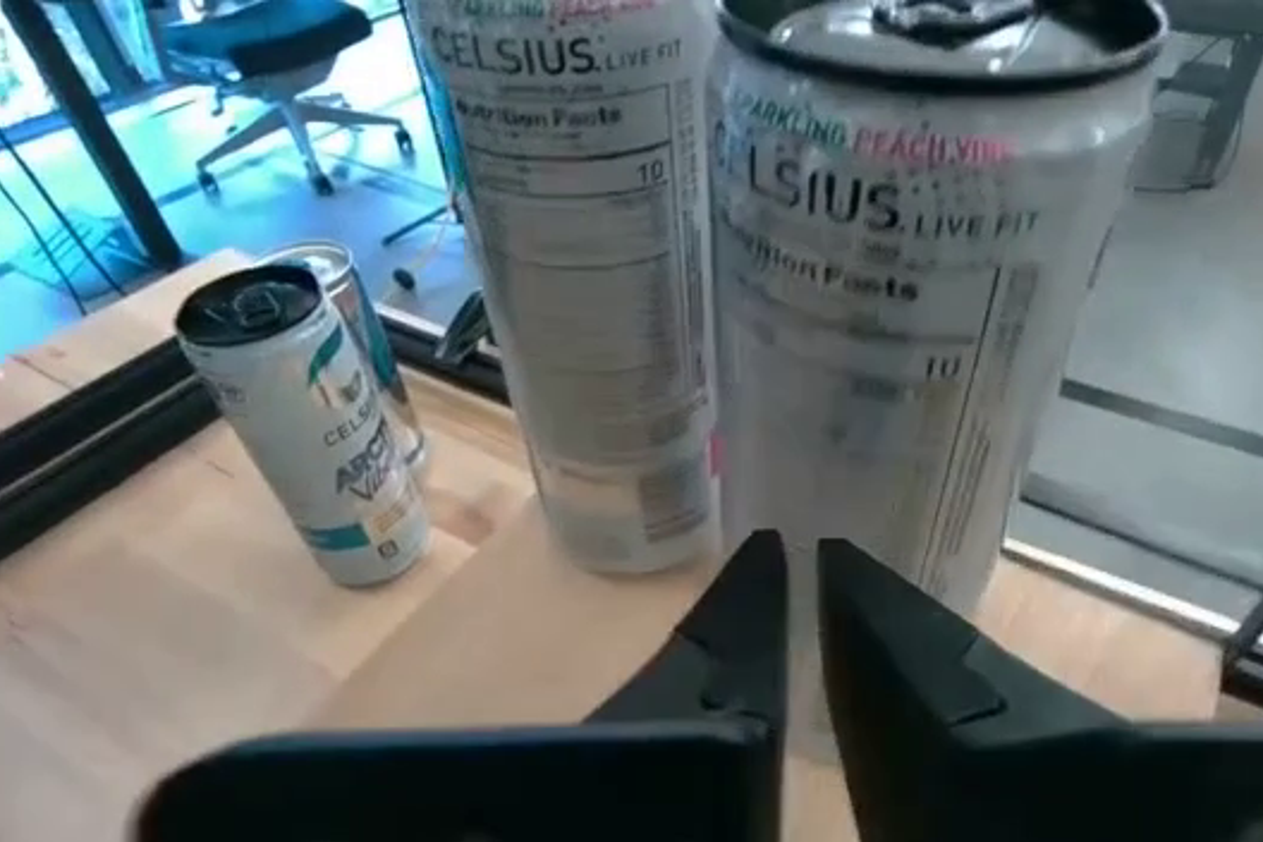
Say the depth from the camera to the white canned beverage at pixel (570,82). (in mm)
roughly 128 mm

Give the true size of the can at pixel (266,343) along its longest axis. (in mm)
roughly 160 mm

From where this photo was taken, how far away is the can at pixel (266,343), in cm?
roughly 29.7 cm

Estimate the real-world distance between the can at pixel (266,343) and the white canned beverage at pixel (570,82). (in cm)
roughly 23.1 cm

